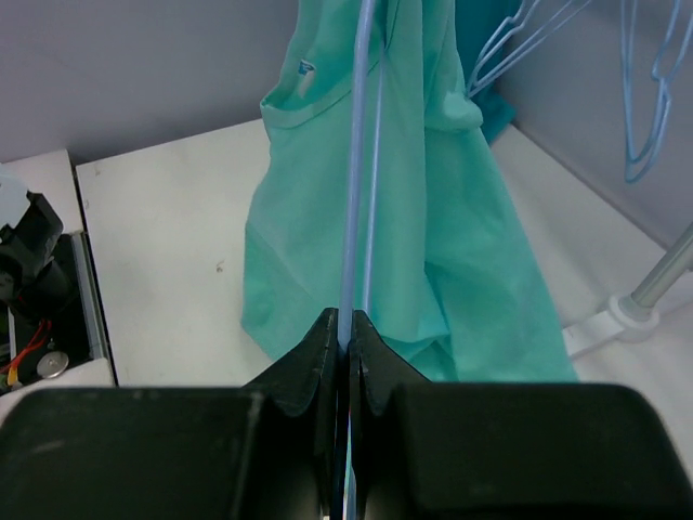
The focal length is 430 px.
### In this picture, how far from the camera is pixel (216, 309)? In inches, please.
19.7 inches

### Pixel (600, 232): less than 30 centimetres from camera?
no

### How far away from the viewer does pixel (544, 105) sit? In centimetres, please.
72.2 centimetres

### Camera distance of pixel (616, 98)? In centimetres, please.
61.1 centimetres

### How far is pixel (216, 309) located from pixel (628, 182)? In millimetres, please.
604 millimetres

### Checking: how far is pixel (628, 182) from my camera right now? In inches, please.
24.3 inches

